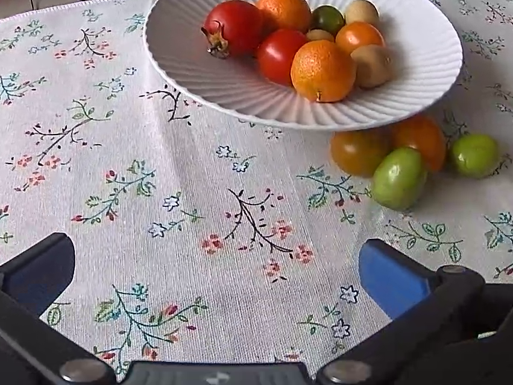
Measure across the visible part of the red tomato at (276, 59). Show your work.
True size ~ 3.4 cm
Endpoints: (269, 80), (288, 29)
Size in the image = sqrt((288 - 269)**2 + (80 - 29)**2) = 54 px
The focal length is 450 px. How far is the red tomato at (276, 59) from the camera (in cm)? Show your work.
Distance from the camera = focal length * true size / size in the image = 450 * 3.4 / 54 = 28.3 cm
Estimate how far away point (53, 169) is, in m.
0.248
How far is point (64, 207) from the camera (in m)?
0.228
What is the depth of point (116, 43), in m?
0.338
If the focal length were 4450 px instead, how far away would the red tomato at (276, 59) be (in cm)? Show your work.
Distance from the camera = focal length * true size / size in the image = 4450 * 3.4 / 54 = 280.2 cm
